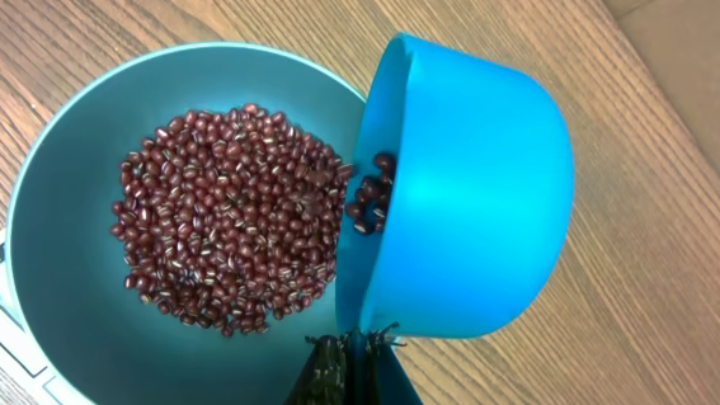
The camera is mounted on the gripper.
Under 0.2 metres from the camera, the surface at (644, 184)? nope
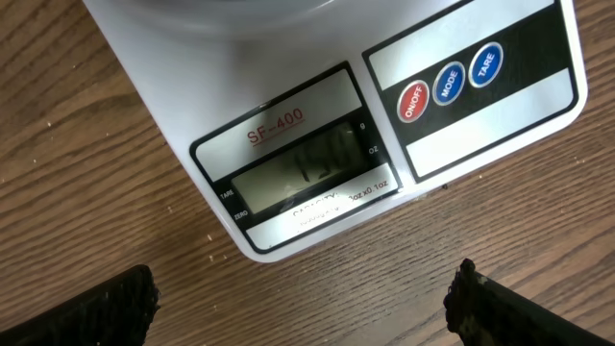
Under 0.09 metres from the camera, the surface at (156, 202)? nope
